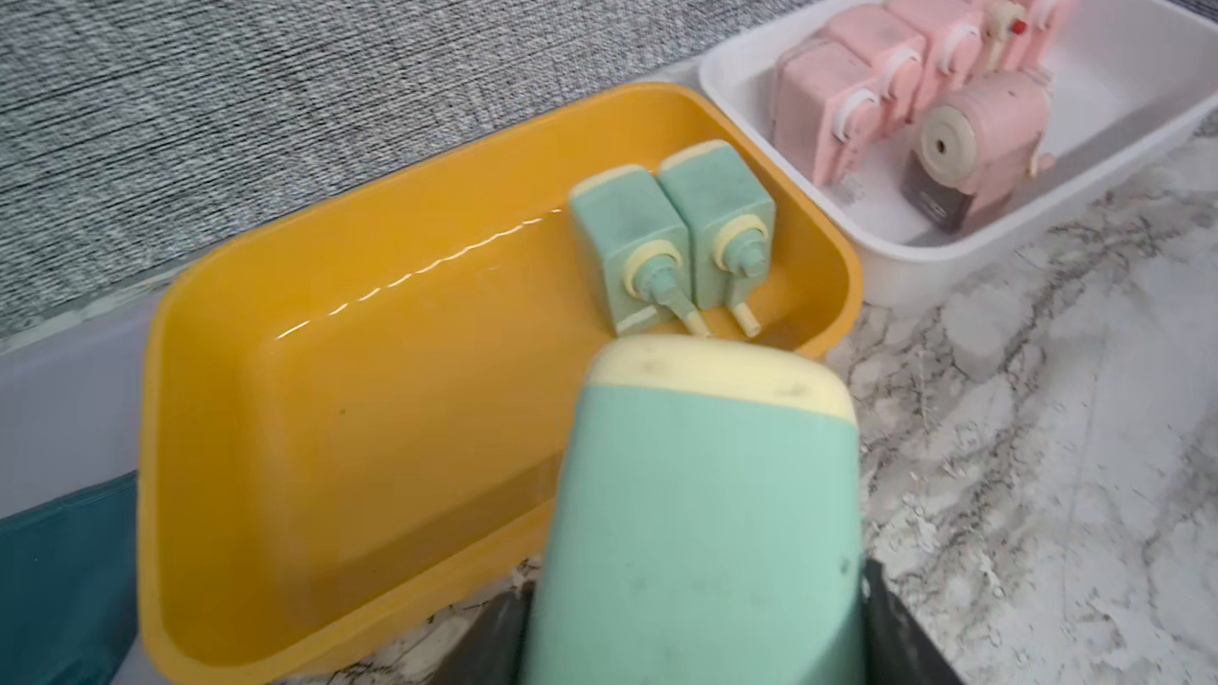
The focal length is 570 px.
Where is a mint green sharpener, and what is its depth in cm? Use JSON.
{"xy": [694, 658], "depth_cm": 7.0}
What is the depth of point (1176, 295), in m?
0.362
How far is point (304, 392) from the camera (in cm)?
34.7
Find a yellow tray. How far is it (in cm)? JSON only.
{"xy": [373, 347], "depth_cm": 36.3}
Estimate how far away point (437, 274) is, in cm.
39.4
